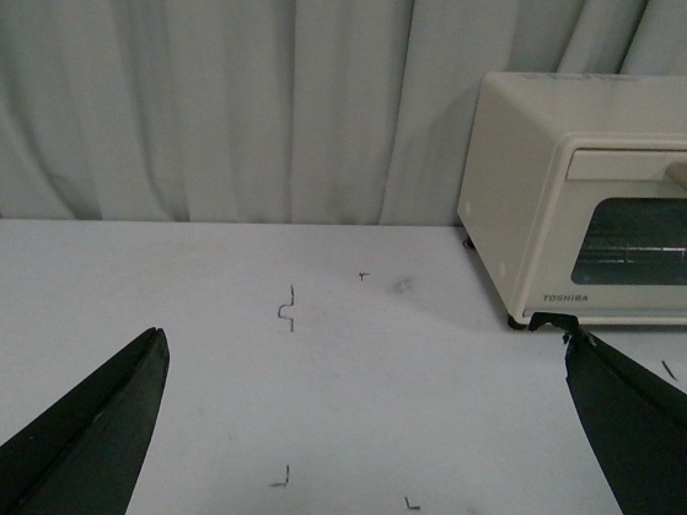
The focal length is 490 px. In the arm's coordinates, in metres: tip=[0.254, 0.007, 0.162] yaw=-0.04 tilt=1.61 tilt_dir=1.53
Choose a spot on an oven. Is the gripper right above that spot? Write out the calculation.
Oven: at (590, 223)
Where the gripper would land: below the picture
Offset right in the picture ≈ 0.233 m
Offset up in the picture ≈ 0.294 m
Picture right, in the arm's axes = (cos(yaw), sin(yaw)) = (cos(-0.04), sin(-0.04)) = (0.999, -0.040)
Picture up, in the arm's axes = (-sin(yaw), cos(yaw)) = (0.040, 0.999)
Move = offset right · picture right + offset up · picture up = 0.233 · (0.999, -0.040) + 0.294 · (0.040, 0.999) = (0.245, 0.284) m
Target = tip + move = (0.254, 0.007) + (0.245, 0.284) = (0.499, 0.291) m
Distance to move = √(0.245² + 0.284²) = 0.375 m
Lined up (within 0.02 m)? 0.375 ≥ 0.02, so no
